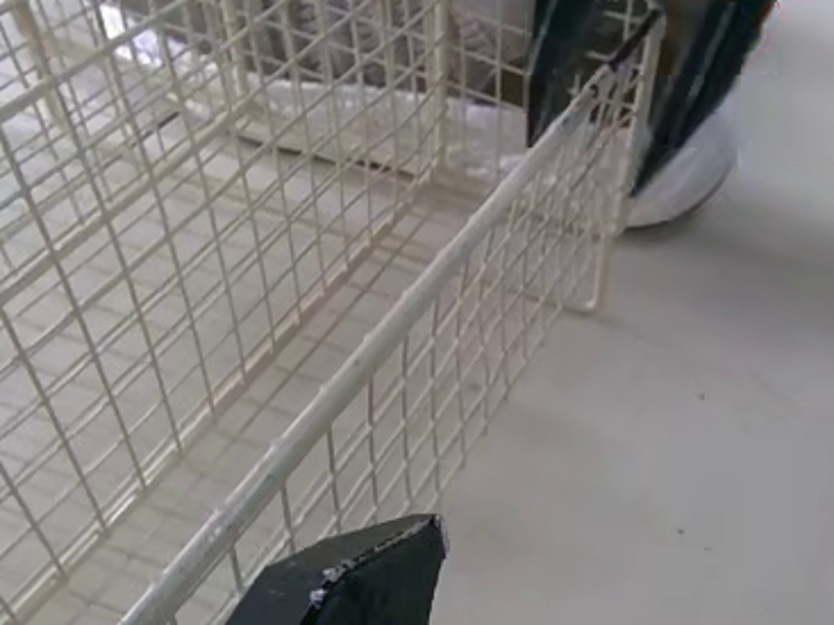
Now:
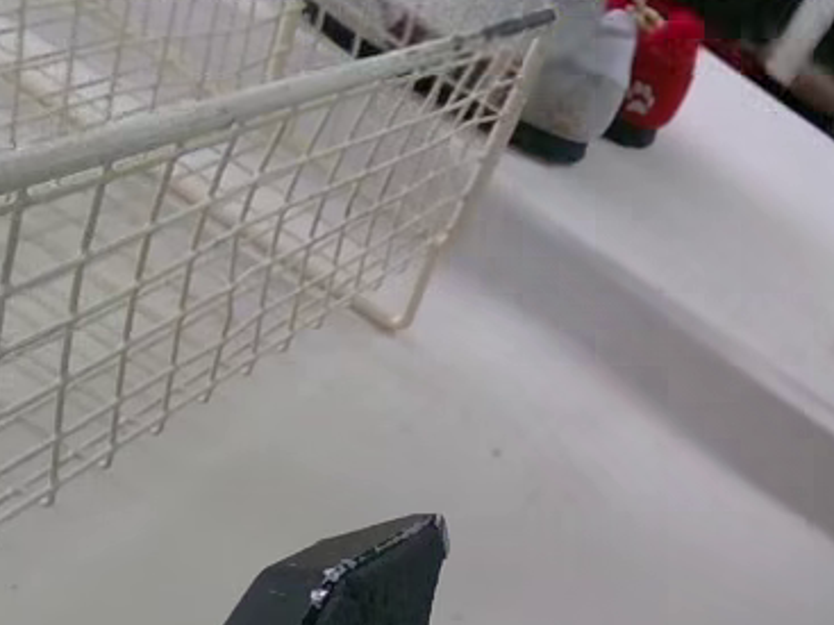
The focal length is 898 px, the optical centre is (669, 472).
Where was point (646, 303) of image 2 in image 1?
[797, 210]
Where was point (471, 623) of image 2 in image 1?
[727, 548]
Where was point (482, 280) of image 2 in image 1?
[650, 241]
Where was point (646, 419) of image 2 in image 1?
[825, 324]
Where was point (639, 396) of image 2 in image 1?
[814, 305]
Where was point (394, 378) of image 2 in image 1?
[606, 357]
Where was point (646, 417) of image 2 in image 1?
[825, 322]
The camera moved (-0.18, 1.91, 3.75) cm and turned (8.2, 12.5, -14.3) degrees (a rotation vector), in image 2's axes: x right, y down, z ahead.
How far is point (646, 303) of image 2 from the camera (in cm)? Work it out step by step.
Same point in image 1: (797, 210)
Lens distortion: small
Corrected for the turn = (797, 210) rotated by (-8.2, -12.5, 14.3) degrees = (644, 360)
Parallax in y = 360 - 303 = 57 px
Pixels from centre = 360 - 472 = -112 px
Depth = (focal length * move down - pixels from centre * move ahead) / parallax = (898 * 1.91 - (-112) * 3.75) / 57 = (1715.18 - (-420)) / 57 = 2135.18 / 57 = 37.5 cm
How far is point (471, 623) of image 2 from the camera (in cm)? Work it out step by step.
Same point in image 1: (727, 548)
Lens distortion: small
Corrected for the turn = (727, 548) rotated by (-8.2, -12.5, 14.3) degrees = (493, 668)
Parallax in y = 668 - 623 = 45 px
Pixels from centre = 668 - 472 = 196 px
Depth = (focal length * move down - pixels from centre * move ahead) / parallax = (898 * 1.91 - 196 * 3.75) / 45 = (1715.18 - 735) / 45 = 980.18 / 45 = 21.8 cm
